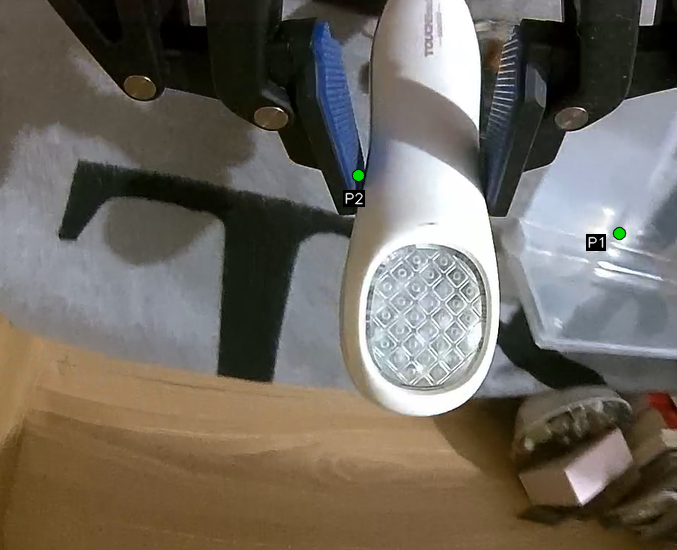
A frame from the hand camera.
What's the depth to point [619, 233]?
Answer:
The camera is 227 mm from point [619, 233].
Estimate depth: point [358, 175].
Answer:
113 mm.
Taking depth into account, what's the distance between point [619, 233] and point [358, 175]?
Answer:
198 mm or so.
